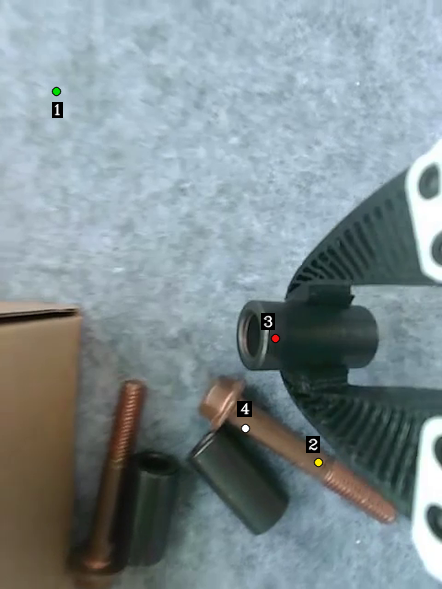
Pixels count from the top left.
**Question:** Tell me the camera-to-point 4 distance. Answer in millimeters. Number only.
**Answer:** 141

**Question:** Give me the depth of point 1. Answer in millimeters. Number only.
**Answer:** 153

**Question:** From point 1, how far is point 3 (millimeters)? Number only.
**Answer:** 123

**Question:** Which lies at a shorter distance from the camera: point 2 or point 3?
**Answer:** point 3

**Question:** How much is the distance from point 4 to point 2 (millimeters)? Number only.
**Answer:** 27

